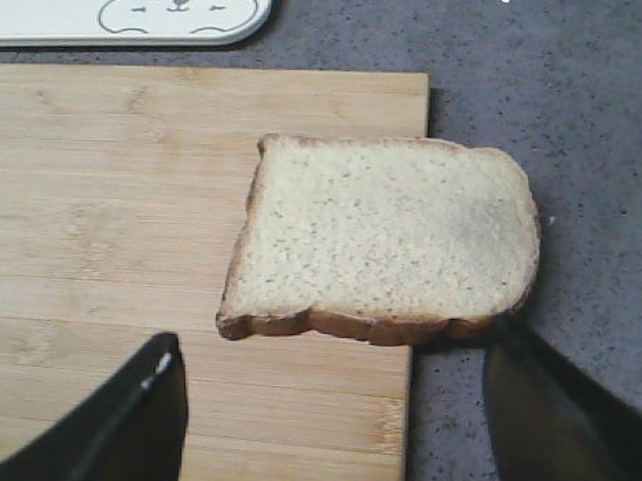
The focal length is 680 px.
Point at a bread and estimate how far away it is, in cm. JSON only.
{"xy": [388, 241], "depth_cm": 30.9}
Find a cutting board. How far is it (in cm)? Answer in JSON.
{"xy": [66, 230], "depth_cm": 35.0}
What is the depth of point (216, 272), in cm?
32.7
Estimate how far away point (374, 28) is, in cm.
45.0
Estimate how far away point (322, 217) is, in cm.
32.0
